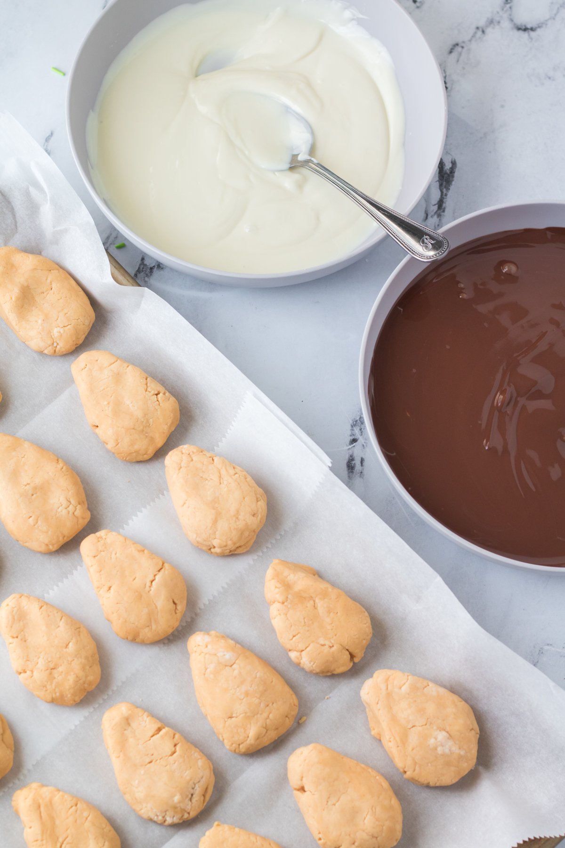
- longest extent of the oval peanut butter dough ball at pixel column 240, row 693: 2.7 inches
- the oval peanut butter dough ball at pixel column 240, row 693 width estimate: 1.7 inches
